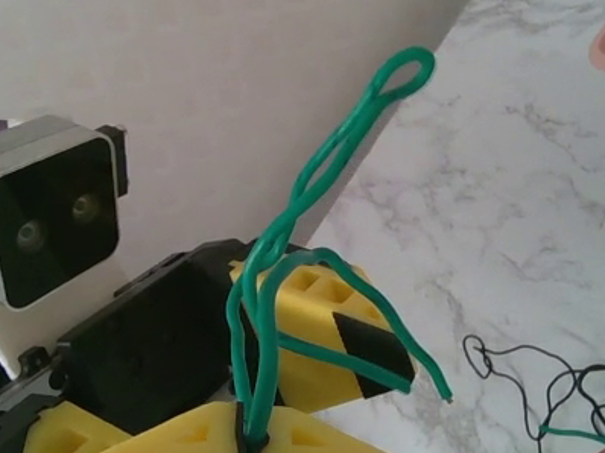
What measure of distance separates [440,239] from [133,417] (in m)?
0.414

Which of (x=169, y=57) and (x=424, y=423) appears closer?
(x=424, y=423)

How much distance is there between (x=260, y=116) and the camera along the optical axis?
2.223 feet

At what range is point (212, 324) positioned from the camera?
0.204m

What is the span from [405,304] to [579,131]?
0.658ft

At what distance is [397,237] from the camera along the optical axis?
593 mm

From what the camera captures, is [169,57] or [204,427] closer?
[204,427]

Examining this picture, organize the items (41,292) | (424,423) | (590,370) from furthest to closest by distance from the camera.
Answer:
(424,423), (590,370), (41,292)

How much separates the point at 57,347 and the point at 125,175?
56 millimetres

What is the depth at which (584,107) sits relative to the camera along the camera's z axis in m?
0.498

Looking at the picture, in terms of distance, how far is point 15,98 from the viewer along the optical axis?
1.806 ft

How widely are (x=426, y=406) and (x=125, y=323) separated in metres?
0.360

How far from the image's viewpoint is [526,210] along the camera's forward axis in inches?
19.51

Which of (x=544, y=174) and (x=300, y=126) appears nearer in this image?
(x=544, y=174)

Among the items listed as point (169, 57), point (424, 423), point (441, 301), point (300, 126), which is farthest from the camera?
point (300, 126)

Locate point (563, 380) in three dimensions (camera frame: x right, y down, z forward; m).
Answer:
(0.171, 0.102, 0.417)

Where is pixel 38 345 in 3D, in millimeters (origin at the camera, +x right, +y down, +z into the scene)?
(-79, 36, 175)

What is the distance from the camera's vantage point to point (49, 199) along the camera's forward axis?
0.153 m

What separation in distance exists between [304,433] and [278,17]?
2.027 feet

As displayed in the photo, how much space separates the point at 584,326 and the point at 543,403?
5.9 centimetres

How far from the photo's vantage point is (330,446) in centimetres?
7.8

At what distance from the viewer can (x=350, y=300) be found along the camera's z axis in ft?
0.590

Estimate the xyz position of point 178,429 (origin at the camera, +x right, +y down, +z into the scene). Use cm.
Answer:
(-1.7, 2.8, 8.1)
